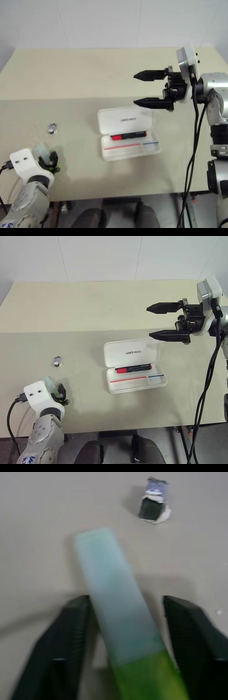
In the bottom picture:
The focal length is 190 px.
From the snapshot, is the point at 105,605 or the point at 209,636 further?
the point at 105,605

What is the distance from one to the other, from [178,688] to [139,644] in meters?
0.024

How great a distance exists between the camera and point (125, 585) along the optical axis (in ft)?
0.337

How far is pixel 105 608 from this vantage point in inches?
3.81

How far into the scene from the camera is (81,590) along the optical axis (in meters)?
0.109

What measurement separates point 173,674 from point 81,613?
48 mm

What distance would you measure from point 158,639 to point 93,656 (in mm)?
33

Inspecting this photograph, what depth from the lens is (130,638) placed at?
8.8cm

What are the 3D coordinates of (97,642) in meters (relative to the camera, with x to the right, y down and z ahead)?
(-0.009, 0.029, 0.097)

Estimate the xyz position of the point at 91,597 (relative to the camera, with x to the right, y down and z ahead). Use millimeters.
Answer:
(-12, 7, 102)

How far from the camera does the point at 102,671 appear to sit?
90mm

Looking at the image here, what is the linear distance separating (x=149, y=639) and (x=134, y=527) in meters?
0.083

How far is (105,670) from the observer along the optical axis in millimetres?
90

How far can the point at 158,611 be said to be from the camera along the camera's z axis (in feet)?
0.350

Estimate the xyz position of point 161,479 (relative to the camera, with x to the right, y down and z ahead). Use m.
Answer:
(0.041, -0.093, 0.163)

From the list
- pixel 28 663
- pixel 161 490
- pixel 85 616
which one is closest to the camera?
pixel 28 663

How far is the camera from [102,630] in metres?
0.093

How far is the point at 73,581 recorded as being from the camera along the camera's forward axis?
4.39 inches

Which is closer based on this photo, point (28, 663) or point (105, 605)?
point (28, 663)

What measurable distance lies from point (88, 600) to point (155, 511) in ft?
0.264

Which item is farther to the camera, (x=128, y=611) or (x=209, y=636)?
(x=128, y=611)

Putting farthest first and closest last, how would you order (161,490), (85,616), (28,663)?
1. (161,490)
2. (85,616)
3. (28,663)

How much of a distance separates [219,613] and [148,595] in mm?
43
